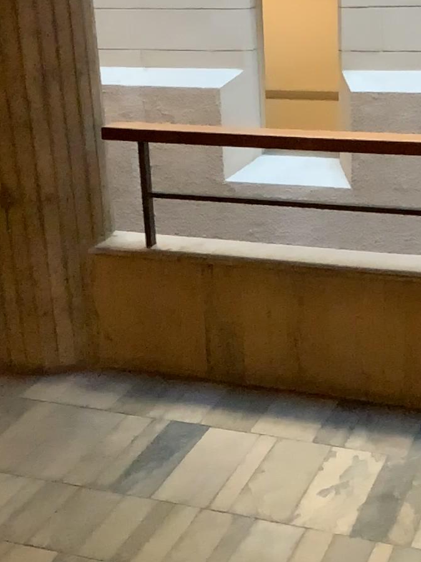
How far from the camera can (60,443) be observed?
10.8 ft

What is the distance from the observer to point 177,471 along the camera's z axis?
10.1 feet

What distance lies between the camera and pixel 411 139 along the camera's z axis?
3111 millimetres

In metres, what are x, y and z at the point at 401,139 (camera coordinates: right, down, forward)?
(0.61, -0.45, 3.12)

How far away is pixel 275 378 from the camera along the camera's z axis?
3539 mm

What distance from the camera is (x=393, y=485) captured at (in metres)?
2.92

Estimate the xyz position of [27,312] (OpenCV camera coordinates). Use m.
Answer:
(-0.68, 0.12, 3.75)

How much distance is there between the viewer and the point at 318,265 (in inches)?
133

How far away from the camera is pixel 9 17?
3348 millimetres

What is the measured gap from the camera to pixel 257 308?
3521 millimetres

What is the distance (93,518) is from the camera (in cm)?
286

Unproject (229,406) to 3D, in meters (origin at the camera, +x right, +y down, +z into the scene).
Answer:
(0.07, 0.44, 3.48)
